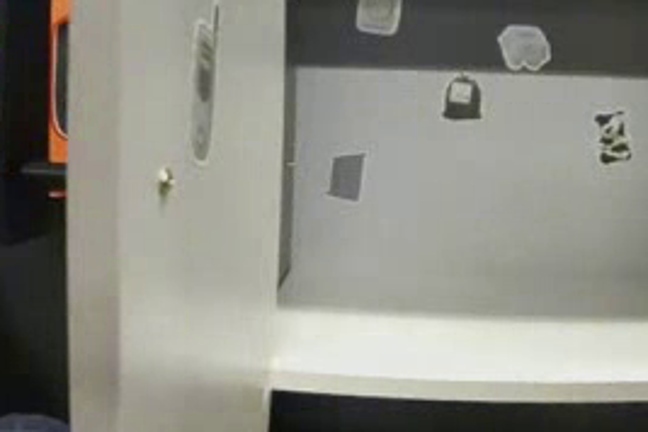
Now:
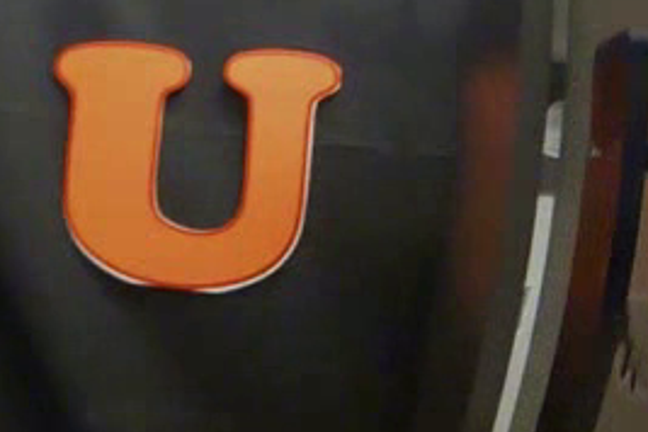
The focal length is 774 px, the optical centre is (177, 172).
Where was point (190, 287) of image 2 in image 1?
hidden
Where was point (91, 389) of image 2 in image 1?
[16, 300]
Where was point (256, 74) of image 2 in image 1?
hidden
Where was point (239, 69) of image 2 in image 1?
out of view
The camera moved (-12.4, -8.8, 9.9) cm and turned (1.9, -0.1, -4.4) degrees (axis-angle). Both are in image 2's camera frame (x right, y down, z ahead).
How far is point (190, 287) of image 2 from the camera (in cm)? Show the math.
In image 1: hidden, so can't triangulate
Depth by eye: about 87.5 cm
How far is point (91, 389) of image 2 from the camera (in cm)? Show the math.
In image 1: (16, 300)
Lens distortion: too large to triangulate
Depth by eye: about 90.1 cm
